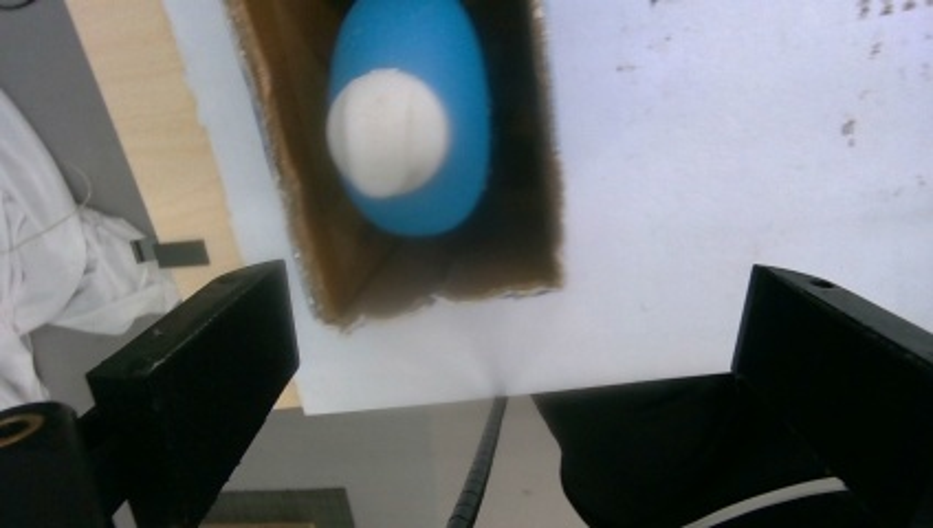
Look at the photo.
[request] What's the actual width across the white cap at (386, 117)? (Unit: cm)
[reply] 3.2cm
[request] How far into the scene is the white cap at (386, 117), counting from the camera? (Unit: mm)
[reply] 121mm
